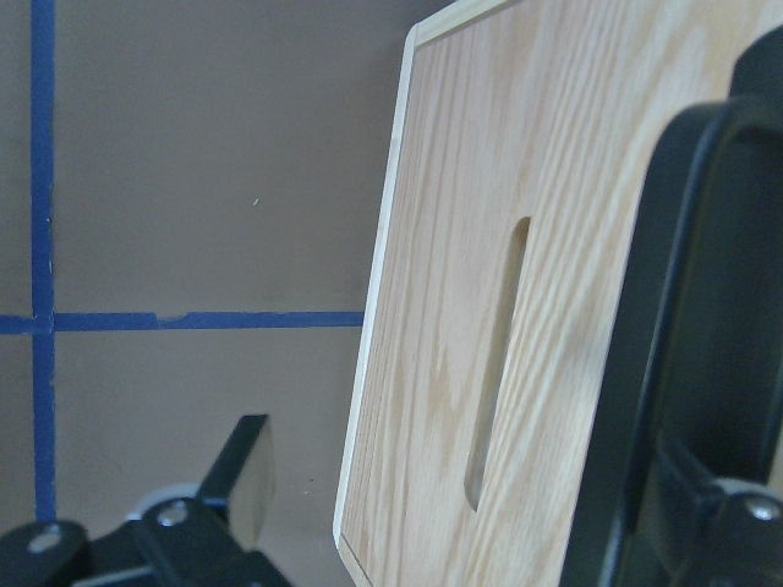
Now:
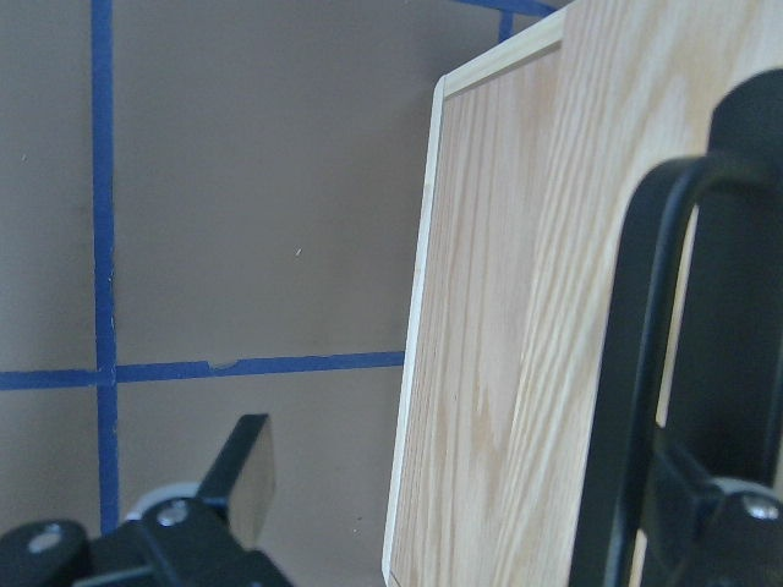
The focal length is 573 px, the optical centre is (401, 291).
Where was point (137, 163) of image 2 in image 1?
[81, 94]
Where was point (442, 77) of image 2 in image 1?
[414, 25]
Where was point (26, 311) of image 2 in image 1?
out of view
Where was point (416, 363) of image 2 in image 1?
[375, 323]
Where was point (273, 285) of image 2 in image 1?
[227, 236]
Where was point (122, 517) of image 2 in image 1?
[59, 474]
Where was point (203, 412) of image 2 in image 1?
[149, 366]
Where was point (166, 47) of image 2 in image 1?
out of view
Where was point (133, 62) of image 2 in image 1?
out of view
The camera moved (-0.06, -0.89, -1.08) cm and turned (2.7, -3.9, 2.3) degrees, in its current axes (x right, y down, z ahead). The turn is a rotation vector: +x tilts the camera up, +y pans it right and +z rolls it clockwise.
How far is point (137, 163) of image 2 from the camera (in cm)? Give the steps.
Match in image 1: (81, 94)
Lens distortion: small
With the camera's turn undone = (81, 94) rotated by (-2.7, 3.9, -2.3) degrees = (128, 141)
Disparity in y = 141 - 163 = -22 px
Pixels from centre = 141 - 291 = -150 px
Depth = (focal length × move down - pixels from centre × move ahead) / disparity = (573 × (-0.89) - (-150) × (-1.08)) / (-22) = (-509.97 - 162) / (-22) = -671.97 / (-22) = 30.5 cm
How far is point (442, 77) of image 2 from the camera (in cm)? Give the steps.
Match in image 1: (414, 25)
Lens distortion: small
With the camera's turn undone = (414, 25) rotated by (-2.7, 3.9, -2.3) degrees = (442, 55)
Disparity in y = 55 - 77 = -22 px
Pixels from centre = 55 - 291 = -236 px
Depth = (focal length × move down - pixels from centre × move ahead) / disparity = (573 × (-0.89) - (-236) × (-1.08)) / (-22) = (-509.97 - 254.88) / (-22) = -764.85 / (-22) = 34.8 cm
